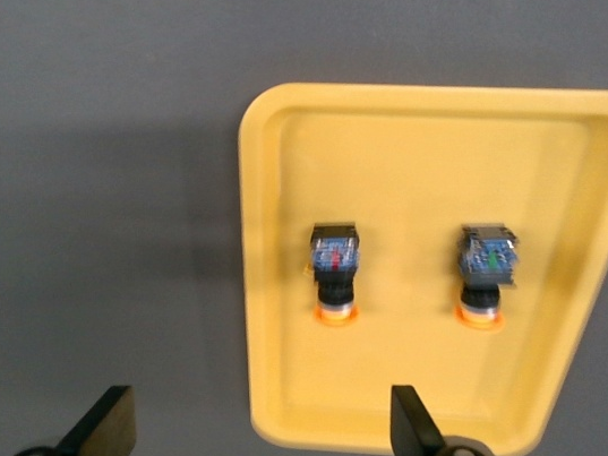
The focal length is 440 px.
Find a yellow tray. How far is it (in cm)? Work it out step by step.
Position in the image: (416, 144)
Edges: (243, 268), (602, 277)
Apparent size = √((602 - 243)² + (277 - 268)²) = 359 px
Physical size ≈ 26.6 cm
Depth = focal length × physical size / apparent size = 440 × 26.6 / 359 = 32.6 cm
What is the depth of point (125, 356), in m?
0.43
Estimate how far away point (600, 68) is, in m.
0.28
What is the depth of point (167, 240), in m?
0.37
